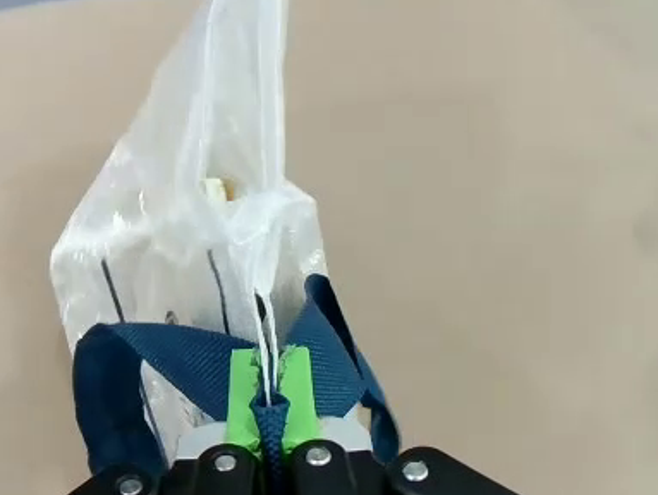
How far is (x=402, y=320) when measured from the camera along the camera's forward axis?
475mm

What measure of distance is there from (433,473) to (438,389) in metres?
0.383

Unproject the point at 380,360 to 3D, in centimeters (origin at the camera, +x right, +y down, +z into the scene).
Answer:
(3.9, 8.5, 46.0)

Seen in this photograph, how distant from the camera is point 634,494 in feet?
1.776

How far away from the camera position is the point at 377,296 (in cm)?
47.0

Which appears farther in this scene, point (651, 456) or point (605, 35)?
point (605, 35)

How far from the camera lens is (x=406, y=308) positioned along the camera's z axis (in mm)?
480

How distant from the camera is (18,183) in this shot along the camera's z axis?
381mm

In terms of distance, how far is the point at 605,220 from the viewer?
59.7 cm

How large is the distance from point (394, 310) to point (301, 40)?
23.1 centimetres

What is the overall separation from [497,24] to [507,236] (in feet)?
0.736

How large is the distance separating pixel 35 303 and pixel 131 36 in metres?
0.209

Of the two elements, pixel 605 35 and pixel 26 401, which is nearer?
pixel 26 401

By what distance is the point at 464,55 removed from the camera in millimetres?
561

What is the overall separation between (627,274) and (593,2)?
0.338 meters

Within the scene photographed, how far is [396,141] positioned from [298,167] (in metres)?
0.094

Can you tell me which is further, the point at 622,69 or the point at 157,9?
the point at 622,69

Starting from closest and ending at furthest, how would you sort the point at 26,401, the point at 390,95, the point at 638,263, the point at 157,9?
the point at 26,401 → the point at 157,9 → the point at 390,95 → the point at 638,263

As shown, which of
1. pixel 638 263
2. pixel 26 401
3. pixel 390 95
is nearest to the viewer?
pixel 26 401

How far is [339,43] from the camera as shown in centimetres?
50.6

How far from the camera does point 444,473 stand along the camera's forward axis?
0.345 ft

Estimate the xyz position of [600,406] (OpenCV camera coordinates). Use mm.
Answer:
(261, 152, 544)

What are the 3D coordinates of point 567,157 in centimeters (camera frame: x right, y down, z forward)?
(24.2, -9.1, 59.2)
